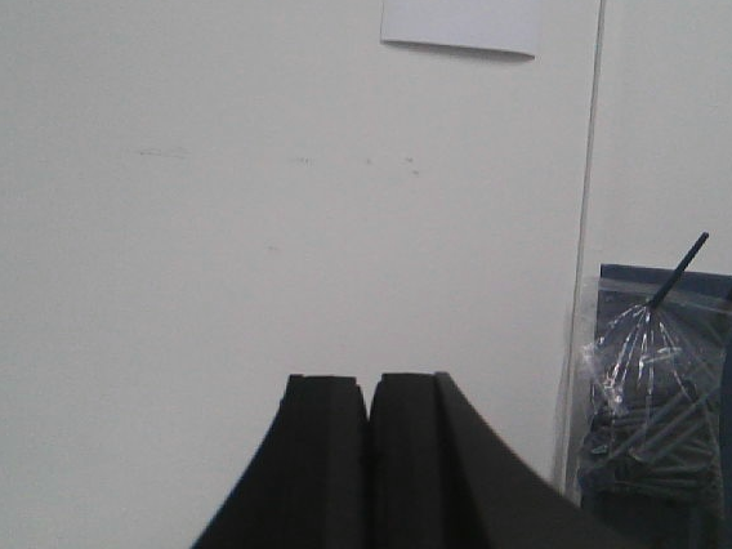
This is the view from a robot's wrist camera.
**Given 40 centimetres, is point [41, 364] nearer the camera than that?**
no

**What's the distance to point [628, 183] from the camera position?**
around 85.3 centimetres

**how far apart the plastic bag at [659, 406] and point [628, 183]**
around 29.0 centimetres

